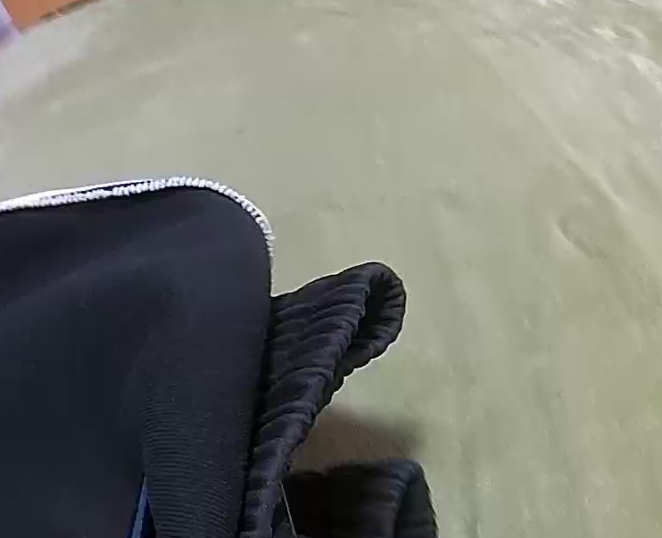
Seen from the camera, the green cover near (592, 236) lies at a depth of 11.3 inches.
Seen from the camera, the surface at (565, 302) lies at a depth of 10.2 inches.
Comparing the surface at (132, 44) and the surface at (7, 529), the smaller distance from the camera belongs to the surface at (7, 529).
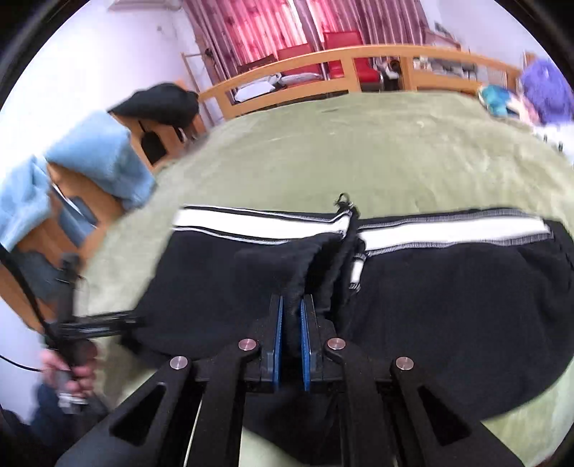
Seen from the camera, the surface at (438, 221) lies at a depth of 8.7 inches.
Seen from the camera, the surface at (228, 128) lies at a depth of 38.0 inches.
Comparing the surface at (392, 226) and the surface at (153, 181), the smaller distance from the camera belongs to the surface at (392, 226).
